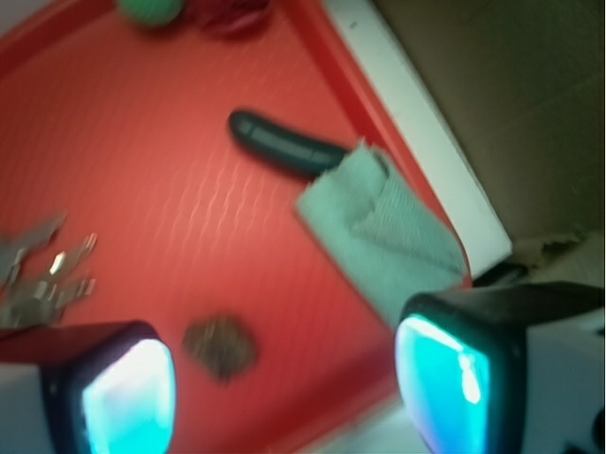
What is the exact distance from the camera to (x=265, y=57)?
20.1 cm

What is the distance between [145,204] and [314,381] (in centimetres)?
14.7

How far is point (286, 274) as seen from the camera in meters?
0.189

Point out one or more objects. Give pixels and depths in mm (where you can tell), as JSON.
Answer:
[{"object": "rock", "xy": [219, 347], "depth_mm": 170}, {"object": "cloth", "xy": [384, 242]}]

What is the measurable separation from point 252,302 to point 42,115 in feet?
0.593

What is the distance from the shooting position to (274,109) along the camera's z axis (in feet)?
0.650

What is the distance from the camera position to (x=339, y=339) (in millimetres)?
187

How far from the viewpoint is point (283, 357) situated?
18.5cm

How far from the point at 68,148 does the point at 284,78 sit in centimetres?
14.4

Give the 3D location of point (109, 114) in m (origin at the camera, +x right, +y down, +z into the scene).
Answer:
(-0.113, -0.074, 0.191)

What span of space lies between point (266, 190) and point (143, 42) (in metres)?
0.129

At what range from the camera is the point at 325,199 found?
18.2 cm

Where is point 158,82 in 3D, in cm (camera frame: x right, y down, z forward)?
(-8.3, -9.6, 19.5)

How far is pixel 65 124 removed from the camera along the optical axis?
0.189 meters

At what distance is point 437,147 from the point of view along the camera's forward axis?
0.660 ft
